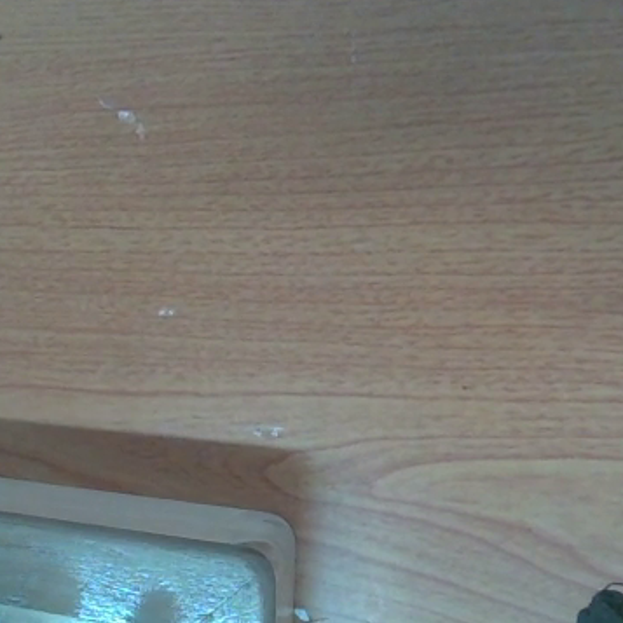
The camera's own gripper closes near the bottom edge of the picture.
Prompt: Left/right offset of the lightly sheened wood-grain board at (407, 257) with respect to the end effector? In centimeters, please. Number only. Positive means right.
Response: +3.4

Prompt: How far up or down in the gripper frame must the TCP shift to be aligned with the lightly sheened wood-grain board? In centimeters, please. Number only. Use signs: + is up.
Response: +3.0

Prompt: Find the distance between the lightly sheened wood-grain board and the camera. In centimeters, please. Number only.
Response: 15.1

